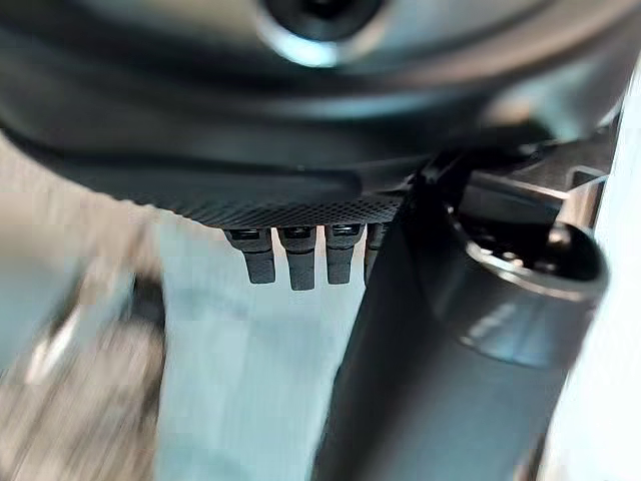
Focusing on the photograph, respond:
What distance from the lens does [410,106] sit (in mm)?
51

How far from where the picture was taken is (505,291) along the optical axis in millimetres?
51

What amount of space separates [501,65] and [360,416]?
2.98 inches

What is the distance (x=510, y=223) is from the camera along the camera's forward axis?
0.06m

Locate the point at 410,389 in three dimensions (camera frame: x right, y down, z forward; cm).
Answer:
(1.6, 2.9, 6.4)

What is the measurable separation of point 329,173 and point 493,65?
0.03m

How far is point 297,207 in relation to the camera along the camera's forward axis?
81mm

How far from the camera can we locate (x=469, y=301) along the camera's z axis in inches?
2.11

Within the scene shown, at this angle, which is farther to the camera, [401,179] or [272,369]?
[272,369]

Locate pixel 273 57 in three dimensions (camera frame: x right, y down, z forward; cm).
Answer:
(-0.9, -2.9, 4.6)

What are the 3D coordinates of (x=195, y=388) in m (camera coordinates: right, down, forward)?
(-0.208, 0.203, 0.454)

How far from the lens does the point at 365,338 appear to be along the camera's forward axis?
75mm

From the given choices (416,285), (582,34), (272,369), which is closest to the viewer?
(582,34)

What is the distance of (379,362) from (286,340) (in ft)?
1.44

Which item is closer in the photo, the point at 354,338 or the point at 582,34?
the point at 582,34

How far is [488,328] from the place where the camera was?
53mm

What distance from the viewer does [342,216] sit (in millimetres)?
92

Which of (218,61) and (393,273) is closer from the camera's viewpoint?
(218,61)

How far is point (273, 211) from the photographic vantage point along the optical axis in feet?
0.28

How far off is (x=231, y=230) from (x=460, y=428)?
3.78 inches

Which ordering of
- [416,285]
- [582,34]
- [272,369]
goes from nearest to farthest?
[582,34] < [416,285] < [272,369]

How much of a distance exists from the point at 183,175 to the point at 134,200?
22 mm

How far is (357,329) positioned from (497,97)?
0.06m
